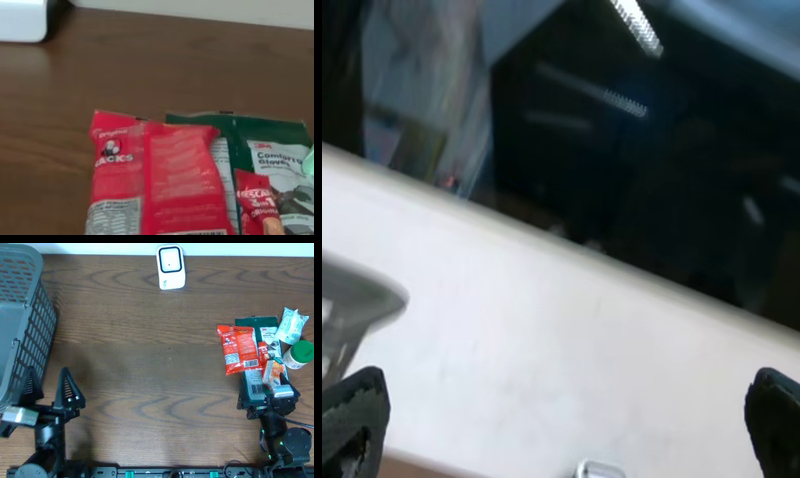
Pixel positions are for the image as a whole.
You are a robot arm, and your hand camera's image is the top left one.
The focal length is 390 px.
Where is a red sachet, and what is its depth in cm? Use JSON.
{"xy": [261, 204], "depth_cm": 27.8}
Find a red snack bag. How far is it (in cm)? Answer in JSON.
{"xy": [151, 204], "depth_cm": 25.9}
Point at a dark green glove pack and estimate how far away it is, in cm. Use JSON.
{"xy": [288, 169], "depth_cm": 32.4}
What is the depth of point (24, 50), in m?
0.50
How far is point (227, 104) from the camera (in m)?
0.42
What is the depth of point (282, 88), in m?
0.46
